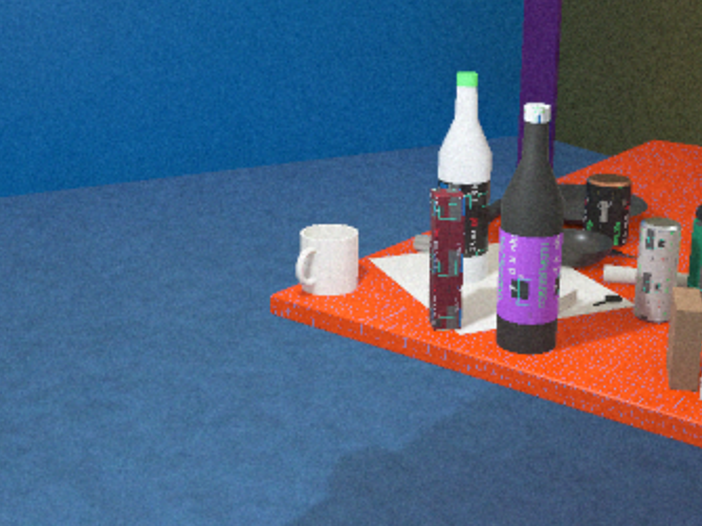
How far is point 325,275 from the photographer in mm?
1423

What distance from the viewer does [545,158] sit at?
118.3 cm

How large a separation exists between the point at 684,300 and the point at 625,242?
50.5 cm

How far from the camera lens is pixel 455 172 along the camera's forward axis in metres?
1.423

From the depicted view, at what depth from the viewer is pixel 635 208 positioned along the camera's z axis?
5.886 feet

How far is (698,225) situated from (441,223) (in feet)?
1.150

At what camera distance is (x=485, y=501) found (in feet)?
6.833

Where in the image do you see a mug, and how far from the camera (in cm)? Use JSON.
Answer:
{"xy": [327, 260], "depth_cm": 141.6}

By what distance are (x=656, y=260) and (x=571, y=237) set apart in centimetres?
31.7

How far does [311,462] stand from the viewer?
224.5 cm

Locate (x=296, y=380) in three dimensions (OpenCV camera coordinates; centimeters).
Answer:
(-13.6, 29.8, 263.0)

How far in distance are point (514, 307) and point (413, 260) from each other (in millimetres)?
366

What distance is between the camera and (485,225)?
57.45 inches

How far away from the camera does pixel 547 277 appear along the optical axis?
1208 mm

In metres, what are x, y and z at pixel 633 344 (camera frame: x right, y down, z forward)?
(0.356, 0.103, 1.262)

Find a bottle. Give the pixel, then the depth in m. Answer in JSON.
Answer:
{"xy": [531, 246], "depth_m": 1.191}
